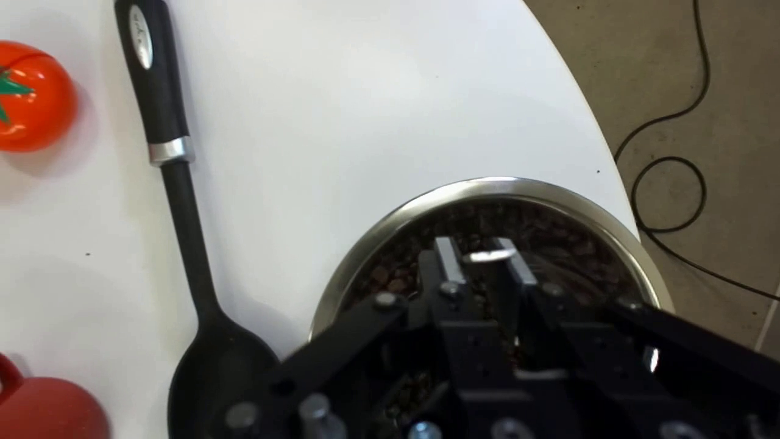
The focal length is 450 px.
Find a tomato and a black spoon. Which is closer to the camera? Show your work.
Tomato: pixel (39, 99), depth ≈ 23.4 cm
Black spoon: pixel (228, 355), depth ≈ 26.4 cm
Comparison: 23.4 < 26.4
Answer: tomato
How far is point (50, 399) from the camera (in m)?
0.252
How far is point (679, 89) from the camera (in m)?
1.134
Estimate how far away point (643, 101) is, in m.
1.128
